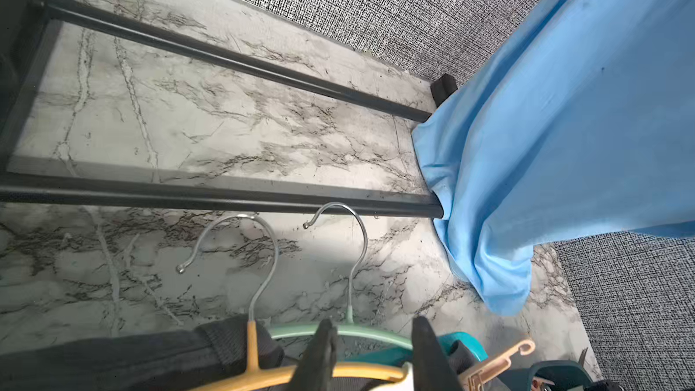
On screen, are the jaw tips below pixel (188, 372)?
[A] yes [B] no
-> [B] no
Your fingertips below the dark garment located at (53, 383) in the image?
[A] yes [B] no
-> [B] no
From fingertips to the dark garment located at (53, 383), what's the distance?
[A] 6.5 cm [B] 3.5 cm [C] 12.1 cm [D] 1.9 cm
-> [C] 12.1 cm
